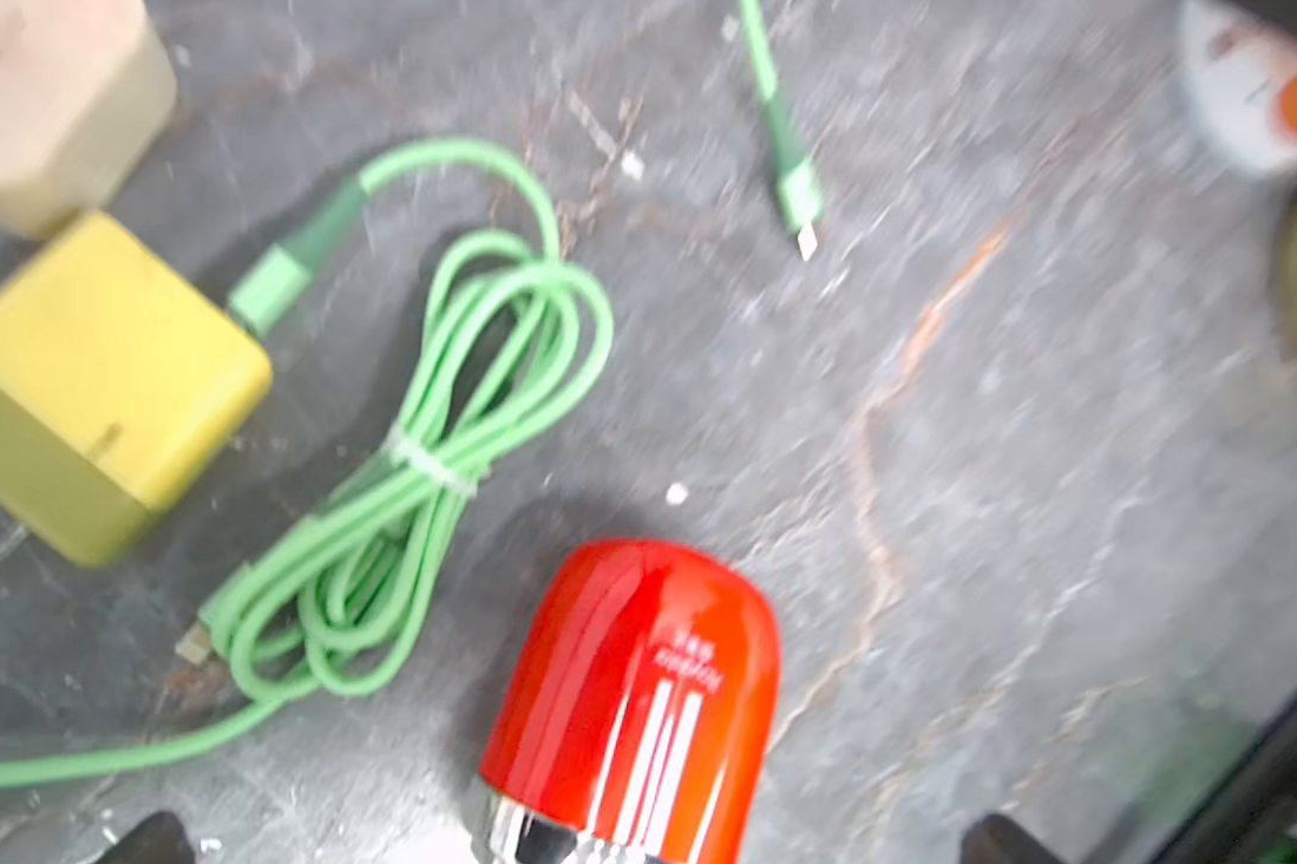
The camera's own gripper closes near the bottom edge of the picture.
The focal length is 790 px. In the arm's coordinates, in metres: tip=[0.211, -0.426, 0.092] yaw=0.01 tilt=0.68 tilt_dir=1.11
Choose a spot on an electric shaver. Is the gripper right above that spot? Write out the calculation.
Electric shaver: pixel (628, 730)
Spot straight below the gripper: (445, 688)
Gap right in the picture: about 0.029 m
Gap up in the picture: about -0.002 m
Picture right, in the arm's axes = (cos(yaw), sin(yaw)) = (cos(0.01), sin(0.01)) = (1.000, 0.010)
Picture up, in the arm's axes = (-sin(yaw), cos(yaw)) = (-0.010, 1.000)
Move = gap right * picture right + gap up * picture up = 0.029 * (1.000, 0.010) + (-0.002) * (-0.010, 1.000) = (0.029, -0.002) m
Goal = tip + move = (0.211, -0.426) + (0.029, -0.002) = (0.240, -0.428) m
Distance to move = sqrt(0.029^2 + (-0.002)^2) = 0.029 m
Lined up (within 0.02 m)? 0.029 >= 0.02, so no
